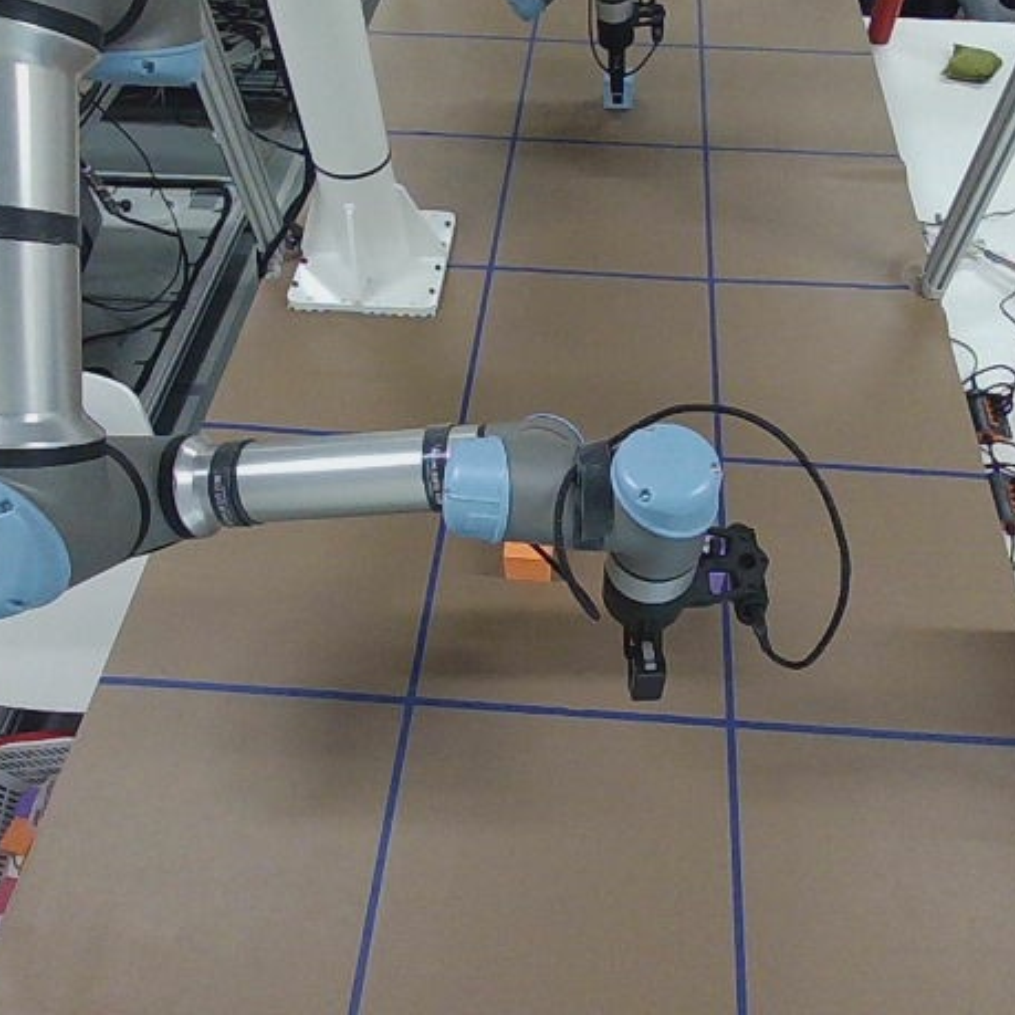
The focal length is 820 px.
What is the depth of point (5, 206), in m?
0.547
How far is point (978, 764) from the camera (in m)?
0.975
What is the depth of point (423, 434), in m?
0.713
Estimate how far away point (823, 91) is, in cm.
181.9
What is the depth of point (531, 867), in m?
0.912
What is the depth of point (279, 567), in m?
1.130
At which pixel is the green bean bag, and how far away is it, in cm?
(969, 63), 201.6 cm
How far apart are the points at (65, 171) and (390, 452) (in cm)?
30.7
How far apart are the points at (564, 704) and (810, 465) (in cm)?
51.6
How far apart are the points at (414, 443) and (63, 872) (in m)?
0.671
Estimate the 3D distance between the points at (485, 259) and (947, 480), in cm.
86.6
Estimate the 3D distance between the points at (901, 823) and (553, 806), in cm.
39.8
